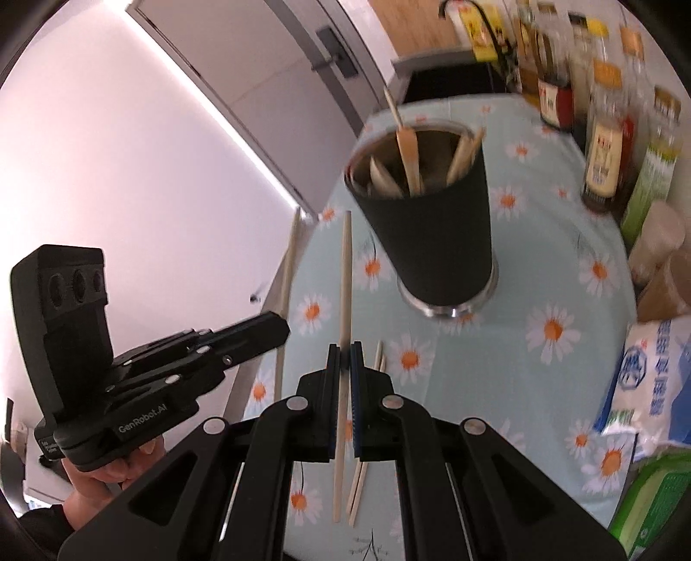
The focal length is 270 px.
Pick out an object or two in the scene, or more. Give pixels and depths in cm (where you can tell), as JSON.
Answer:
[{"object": "black utensil holder", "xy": [432, 225], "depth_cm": 16.4}, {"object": "salt bag", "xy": [652, 380]}]

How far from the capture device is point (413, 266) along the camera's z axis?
0.708 ft

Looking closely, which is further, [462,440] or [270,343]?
[270,343]

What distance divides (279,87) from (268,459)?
1459 mm

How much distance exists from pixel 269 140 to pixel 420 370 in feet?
5.10

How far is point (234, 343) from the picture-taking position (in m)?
0.13

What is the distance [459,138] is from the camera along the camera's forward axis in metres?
0.17

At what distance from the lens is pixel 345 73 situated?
891 millimetres

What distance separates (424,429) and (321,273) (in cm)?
33.1

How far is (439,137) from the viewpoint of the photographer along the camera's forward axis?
7.36 inches

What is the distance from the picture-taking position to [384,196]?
15.7 centimetres

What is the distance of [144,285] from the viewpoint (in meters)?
1.04

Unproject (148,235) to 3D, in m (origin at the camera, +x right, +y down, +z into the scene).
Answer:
(-0.958, -0.253, 1.039)

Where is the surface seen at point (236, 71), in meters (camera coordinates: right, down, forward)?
(-0.546, -1.107, 0.944)

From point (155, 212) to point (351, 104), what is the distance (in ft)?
3.61

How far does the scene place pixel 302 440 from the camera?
0.07 m

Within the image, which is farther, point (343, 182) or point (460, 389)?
point (343, 182)

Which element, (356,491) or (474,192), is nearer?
(474,192)
